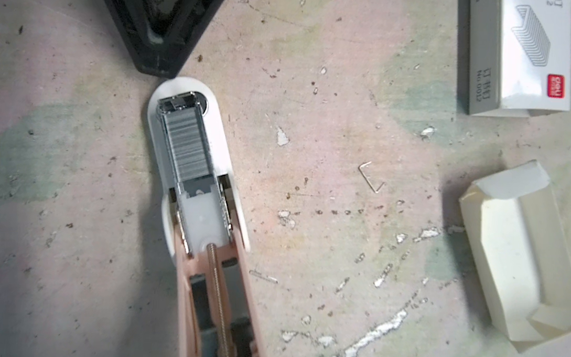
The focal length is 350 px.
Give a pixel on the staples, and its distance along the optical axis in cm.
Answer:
(189, 144), 12.6 cm

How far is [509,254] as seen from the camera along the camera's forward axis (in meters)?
0.163

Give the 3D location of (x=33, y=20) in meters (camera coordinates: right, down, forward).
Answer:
(-0.097, -0.057, 0.127)

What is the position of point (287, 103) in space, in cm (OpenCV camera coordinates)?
(0.0, -2.9, 14.6)

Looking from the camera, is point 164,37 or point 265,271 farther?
point 265,271

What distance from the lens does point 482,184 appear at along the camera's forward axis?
0.479 feet

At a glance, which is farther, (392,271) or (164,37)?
(392,271)

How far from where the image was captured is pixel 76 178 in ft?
0.429

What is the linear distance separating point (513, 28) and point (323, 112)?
0.078 metres

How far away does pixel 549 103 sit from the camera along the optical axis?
14.7 centimetres

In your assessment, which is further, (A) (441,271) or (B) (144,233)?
(A) (441,271)

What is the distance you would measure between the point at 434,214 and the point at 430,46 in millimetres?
67

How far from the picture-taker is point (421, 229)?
6.21 inches

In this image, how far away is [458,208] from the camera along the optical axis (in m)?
0.161

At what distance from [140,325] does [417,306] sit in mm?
116

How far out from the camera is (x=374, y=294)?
155 mm

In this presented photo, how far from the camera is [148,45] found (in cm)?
11.4

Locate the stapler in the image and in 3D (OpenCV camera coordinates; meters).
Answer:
(195, 222), at (-0.032, 0.015, 0.122)

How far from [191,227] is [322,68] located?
80 millimetres
